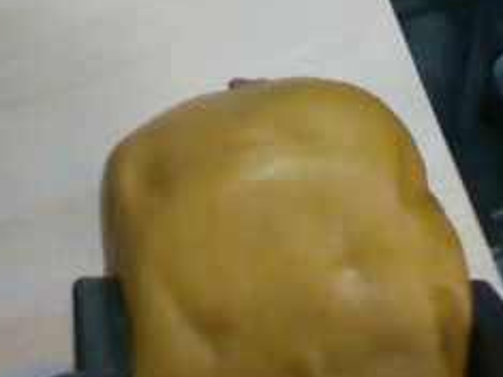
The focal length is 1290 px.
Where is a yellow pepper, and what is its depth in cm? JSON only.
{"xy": [285, 251], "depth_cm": 16.2}
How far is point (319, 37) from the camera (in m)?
0.312
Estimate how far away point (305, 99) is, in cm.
17.7
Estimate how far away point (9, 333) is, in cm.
29.8
